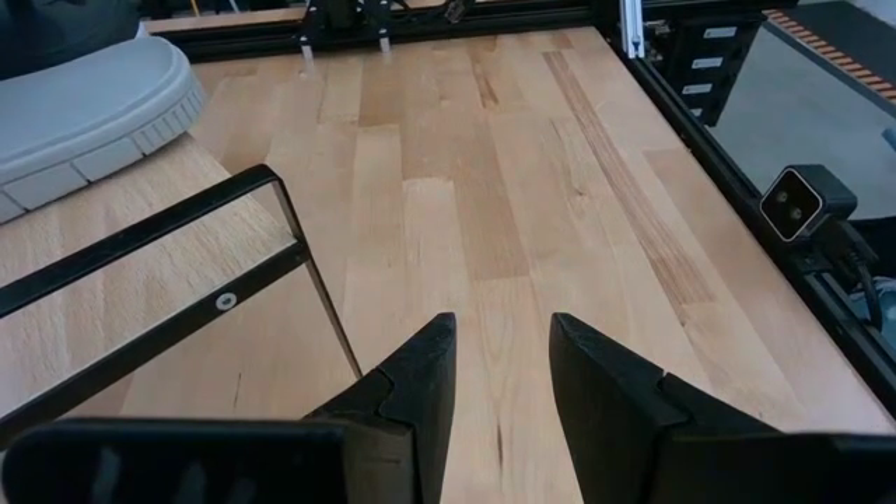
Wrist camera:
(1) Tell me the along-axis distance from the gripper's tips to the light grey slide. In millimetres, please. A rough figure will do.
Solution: Approx. 119 mm.
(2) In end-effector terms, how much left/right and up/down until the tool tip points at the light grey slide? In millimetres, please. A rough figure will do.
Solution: I'd say 173 mm left and 49 mm up.
